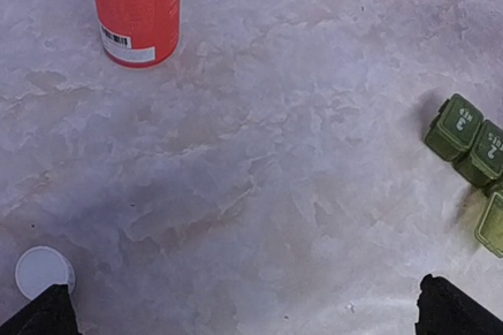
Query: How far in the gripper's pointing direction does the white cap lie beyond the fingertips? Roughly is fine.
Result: Still 6 centimetres.
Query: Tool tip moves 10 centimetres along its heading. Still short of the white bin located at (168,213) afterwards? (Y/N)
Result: I don't see a white bin.
